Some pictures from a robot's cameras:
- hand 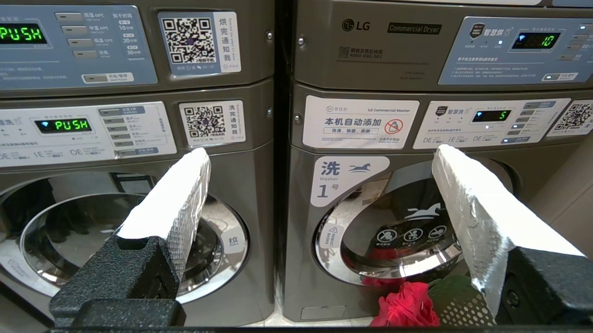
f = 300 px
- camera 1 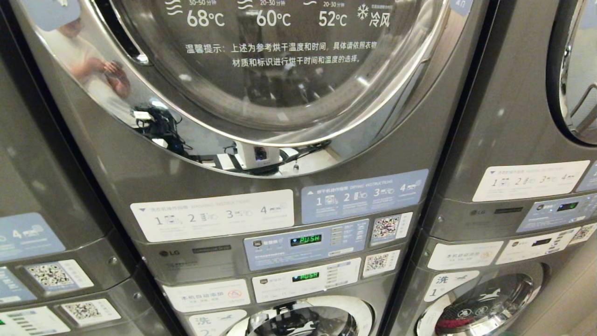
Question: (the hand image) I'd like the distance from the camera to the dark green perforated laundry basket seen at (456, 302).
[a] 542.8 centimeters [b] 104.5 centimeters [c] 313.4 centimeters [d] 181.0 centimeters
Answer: [b] 104.5 centimeters

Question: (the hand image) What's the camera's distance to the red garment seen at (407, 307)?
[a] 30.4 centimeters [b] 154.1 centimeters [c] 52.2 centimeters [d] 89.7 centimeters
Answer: [d] 89.7 centimeters

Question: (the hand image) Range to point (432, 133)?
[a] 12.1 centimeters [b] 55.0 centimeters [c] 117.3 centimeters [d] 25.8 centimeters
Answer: [b] 55.0 centimeters

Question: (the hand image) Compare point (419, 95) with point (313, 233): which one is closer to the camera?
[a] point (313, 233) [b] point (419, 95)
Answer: [b] point (419, 95)

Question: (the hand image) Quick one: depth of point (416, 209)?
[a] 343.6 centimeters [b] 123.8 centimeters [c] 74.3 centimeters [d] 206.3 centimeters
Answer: [c] 74.3 centimeters

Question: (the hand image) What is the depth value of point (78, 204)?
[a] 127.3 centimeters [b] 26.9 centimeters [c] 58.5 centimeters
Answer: [c] 58.5 centimeters

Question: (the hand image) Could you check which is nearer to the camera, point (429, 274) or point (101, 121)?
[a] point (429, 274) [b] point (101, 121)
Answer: [b] point (101, 121)

